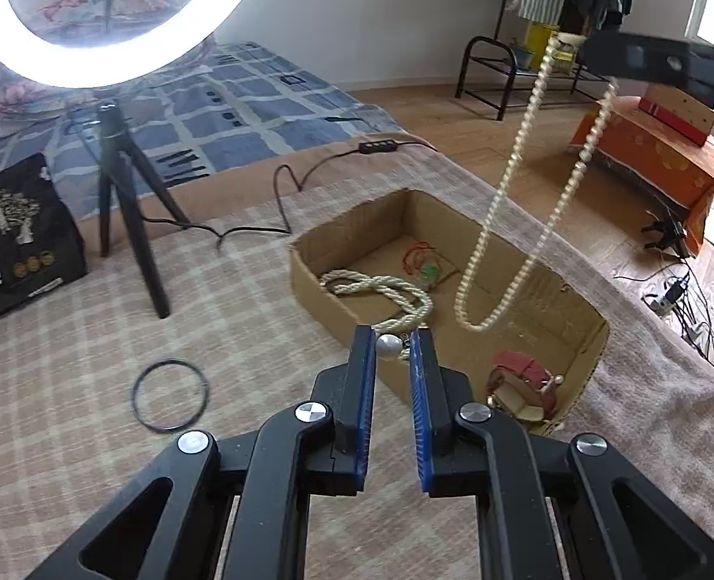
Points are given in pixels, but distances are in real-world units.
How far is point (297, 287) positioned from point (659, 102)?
1.932m

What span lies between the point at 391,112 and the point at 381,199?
137.6 cm

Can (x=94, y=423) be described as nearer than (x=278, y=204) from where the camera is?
Yes

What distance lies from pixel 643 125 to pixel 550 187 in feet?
1.907

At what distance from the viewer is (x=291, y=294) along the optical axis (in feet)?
1.221

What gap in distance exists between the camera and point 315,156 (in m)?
0.557

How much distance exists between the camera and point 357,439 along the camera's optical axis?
0.078 meters

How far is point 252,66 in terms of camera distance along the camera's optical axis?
97.8cm

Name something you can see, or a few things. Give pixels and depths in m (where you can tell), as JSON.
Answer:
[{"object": "red-strapped watch", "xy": [519, 368], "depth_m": 0.256}, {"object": "thin black ring", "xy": [170, 396]}, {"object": "coiled cream pearl rope", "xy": [383, 288]}, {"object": "checked blanket", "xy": [19, 408]}, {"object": "open brown cardboard box", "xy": [590, 340], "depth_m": 0.312}, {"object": "long cream pearl necklace", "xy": [509, 174]}]

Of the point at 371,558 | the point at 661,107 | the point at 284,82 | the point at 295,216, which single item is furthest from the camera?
the point at 661,107

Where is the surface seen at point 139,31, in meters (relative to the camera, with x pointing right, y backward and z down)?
(-0.176, -0.207, -0.190)

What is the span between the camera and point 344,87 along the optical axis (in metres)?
1.690

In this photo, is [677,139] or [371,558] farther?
[677,139]

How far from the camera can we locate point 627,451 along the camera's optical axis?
26.0cm

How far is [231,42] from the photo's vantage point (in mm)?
1233

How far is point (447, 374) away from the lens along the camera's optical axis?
101 mm

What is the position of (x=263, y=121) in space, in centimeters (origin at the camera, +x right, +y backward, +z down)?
(-18.7, -67.6, -32.1)

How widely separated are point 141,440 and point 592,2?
2487 mm
